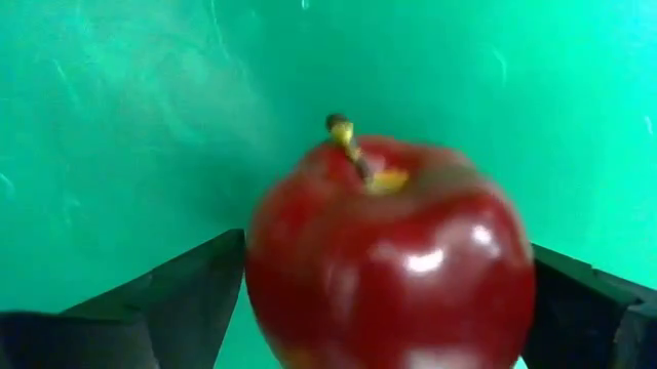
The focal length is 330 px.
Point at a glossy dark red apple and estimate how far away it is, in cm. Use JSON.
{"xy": [390, 255], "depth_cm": 6.5}
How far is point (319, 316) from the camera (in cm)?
6.8
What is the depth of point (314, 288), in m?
0.068
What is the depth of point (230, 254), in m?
0.092
